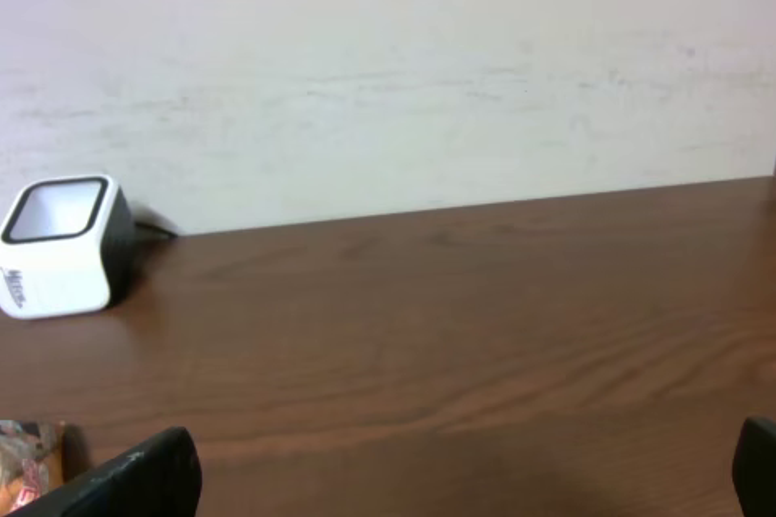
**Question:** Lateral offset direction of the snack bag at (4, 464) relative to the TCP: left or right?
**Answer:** Left

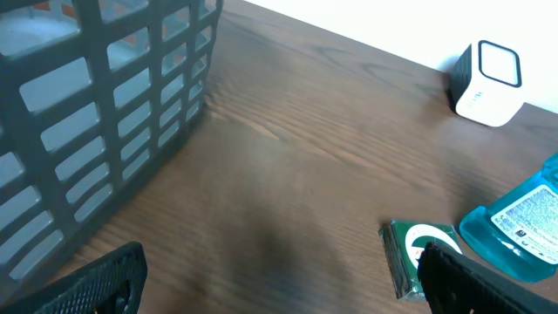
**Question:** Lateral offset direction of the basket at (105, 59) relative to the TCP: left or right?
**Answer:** Left

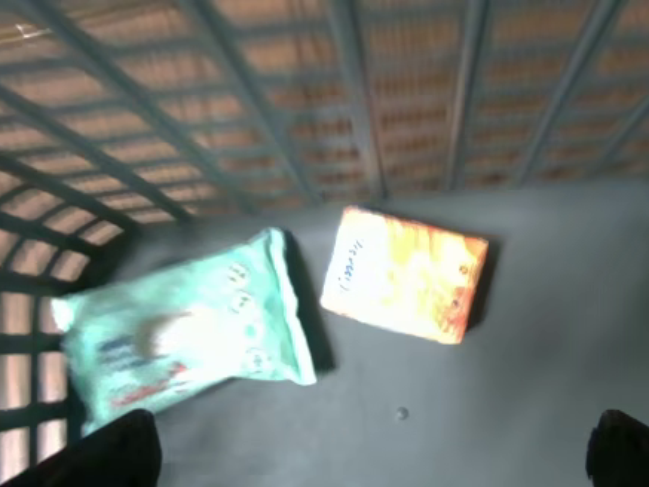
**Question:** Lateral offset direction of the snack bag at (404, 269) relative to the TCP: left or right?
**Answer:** Right

